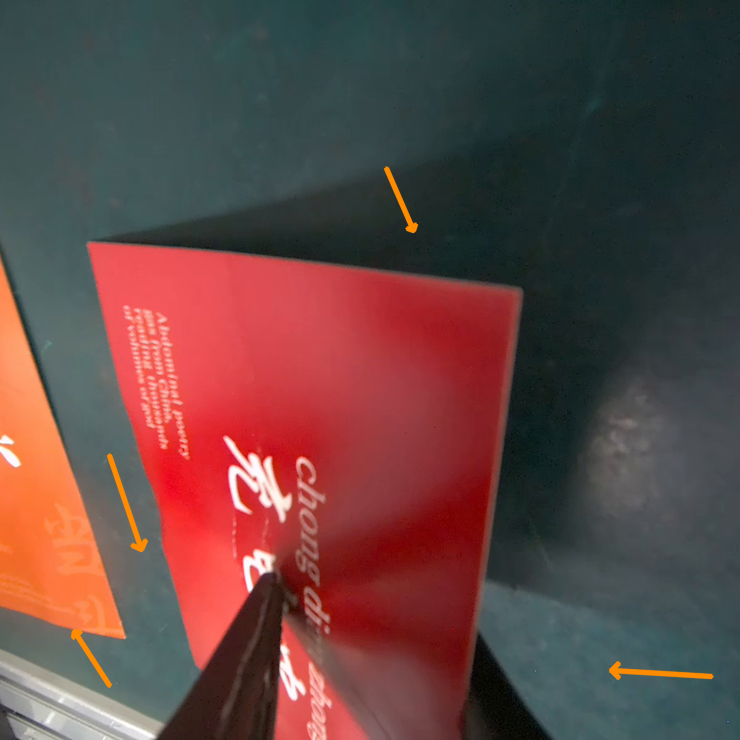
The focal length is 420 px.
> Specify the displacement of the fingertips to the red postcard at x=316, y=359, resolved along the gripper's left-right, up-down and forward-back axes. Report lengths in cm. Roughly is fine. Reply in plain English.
Relative to the gripper's fingertips, the red postcard at x=316, y=359 is positioned 0 centimeters left, 6 centimeters up and 0 centimeters forward.
